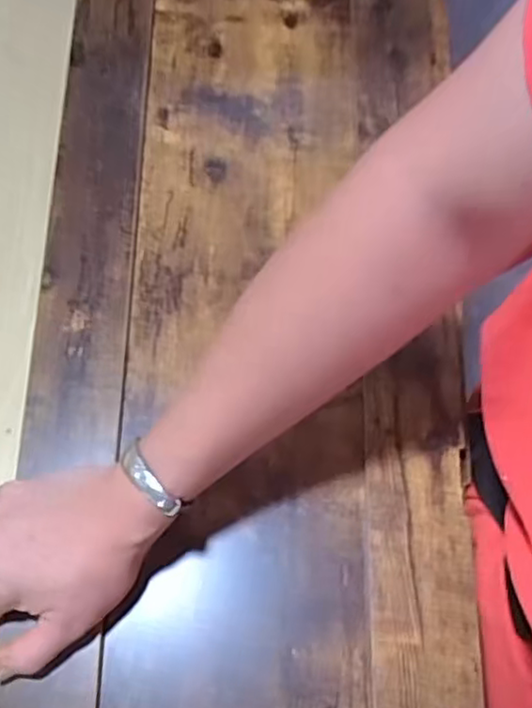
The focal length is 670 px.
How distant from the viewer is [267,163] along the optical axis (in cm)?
53.0

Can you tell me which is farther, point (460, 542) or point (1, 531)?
point (460, 542)

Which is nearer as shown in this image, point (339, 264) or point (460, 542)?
point (339, 264)

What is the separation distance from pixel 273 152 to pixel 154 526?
0.309 metres

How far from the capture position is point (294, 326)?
304 millimetres

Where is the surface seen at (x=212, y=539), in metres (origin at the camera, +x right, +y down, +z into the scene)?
(-0.033, 0.115, 0.390)

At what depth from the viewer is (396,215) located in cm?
28.7

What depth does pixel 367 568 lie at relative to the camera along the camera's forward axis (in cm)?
37.8

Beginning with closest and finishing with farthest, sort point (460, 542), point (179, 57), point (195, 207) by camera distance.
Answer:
point (460, 542)
point (195, 207)
point (179, 57)

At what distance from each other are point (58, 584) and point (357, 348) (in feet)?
0.643

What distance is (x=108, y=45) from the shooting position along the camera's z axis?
56.7cm

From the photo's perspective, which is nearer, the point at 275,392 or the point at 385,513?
the point at 275,392

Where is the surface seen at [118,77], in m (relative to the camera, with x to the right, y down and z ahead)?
(-0.113, -0.198, 0.554)

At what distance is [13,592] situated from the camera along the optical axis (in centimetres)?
32.9

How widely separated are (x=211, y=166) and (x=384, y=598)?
33.2 cm

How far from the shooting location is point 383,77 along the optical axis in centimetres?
56.7

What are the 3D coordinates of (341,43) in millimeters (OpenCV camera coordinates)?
(57, -230, 589)

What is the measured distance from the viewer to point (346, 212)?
292 millimetres

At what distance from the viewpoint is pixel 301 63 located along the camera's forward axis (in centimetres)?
57.7

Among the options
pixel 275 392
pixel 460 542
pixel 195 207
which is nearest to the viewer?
pixel 275 392

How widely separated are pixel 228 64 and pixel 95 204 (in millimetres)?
163

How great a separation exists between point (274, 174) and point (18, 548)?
32.6 cm

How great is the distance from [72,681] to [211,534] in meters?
0.116
